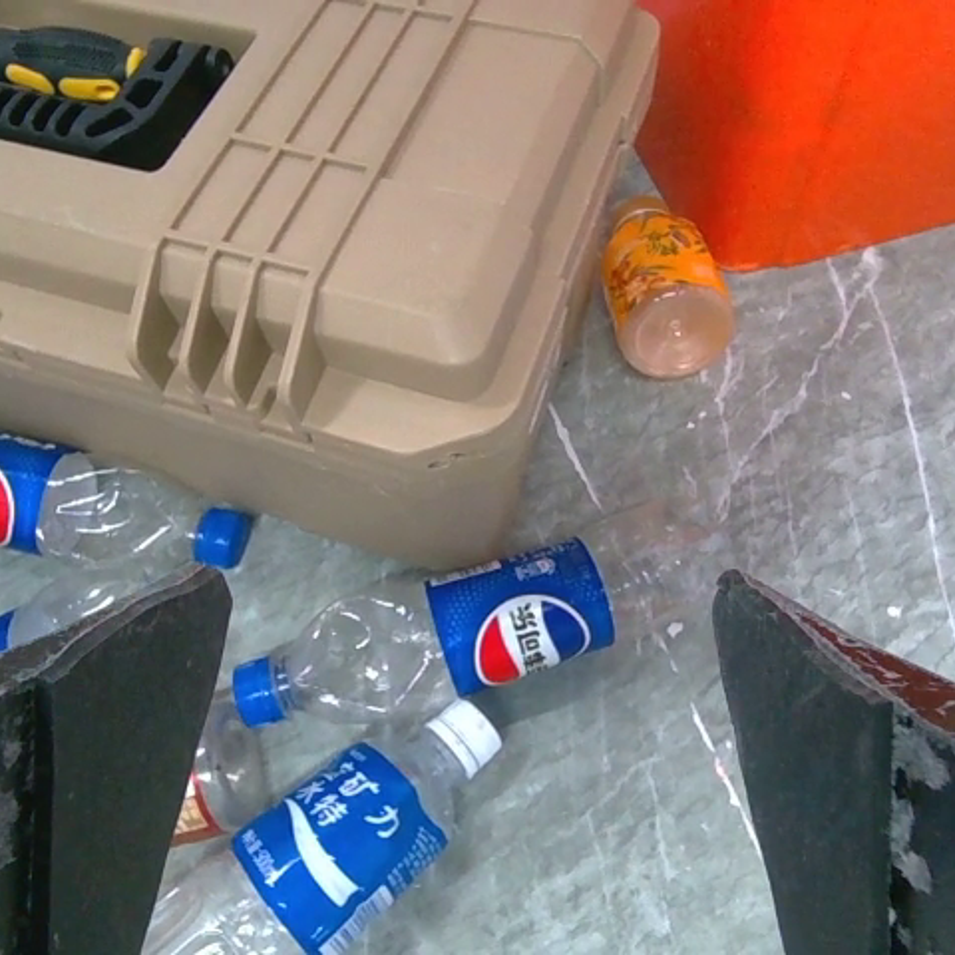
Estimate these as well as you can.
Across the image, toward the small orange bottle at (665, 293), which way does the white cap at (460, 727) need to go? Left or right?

right

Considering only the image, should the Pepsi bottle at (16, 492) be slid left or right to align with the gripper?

right

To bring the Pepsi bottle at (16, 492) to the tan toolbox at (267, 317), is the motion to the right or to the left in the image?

right

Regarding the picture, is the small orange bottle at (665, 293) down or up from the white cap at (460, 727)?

up

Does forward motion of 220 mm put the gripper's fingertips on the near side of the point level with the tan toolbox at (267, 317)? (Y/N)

N

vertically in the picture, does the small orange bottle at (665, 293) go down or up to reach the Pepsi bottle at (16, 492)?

down

